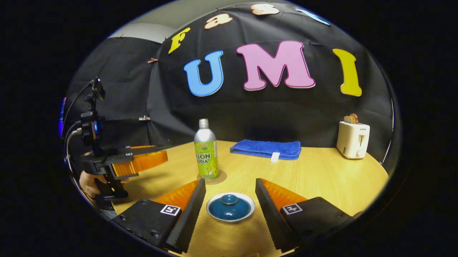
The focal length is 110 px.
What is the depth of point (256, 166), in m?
0.403
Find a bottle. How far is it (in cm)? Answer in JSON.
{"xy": [204, 137], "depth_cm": 30.5}
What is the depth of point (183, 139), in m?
0.942
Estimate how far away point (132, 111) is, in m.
0.780
